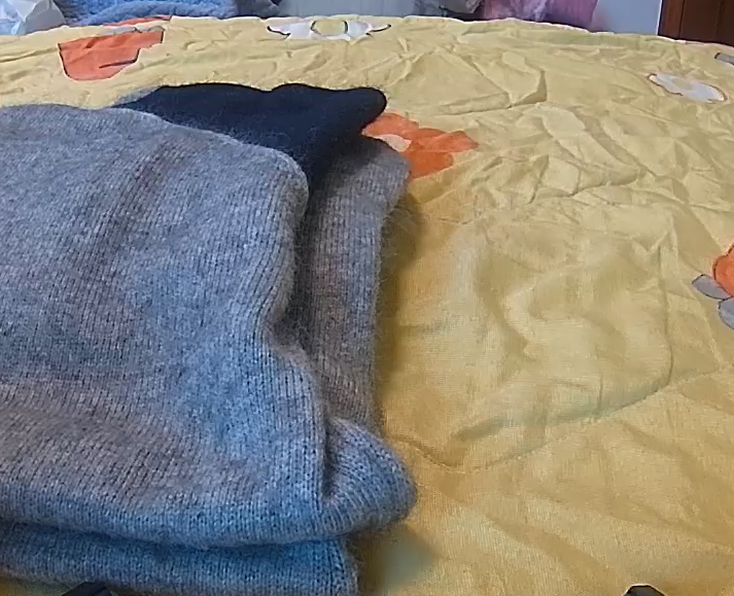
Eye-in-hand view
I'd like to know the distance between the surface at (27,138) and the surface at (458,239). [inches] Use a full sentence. The Euclidean distance from the surface at (27,138) to the surface at (458,239) measures 6.5 inches.
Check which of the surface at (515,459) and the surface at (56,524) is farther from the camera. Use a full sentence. Between the surface at (515,459) and the surface at (56,524), the object deeper in the scene is the surface at (515,459).
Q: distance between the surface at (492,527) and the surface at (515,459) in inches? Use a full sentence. Between the surface at (492,527) and the surface at (515,459), the distance is 0.9 inches.
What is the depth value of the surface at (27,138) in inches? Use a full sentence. The depth at the surface at (27,138) is 10.4 inches.
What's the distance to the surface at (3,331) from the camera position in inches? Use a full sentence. In camera coordinates, the surface at (3,331) has a depth of 6.9 inches.
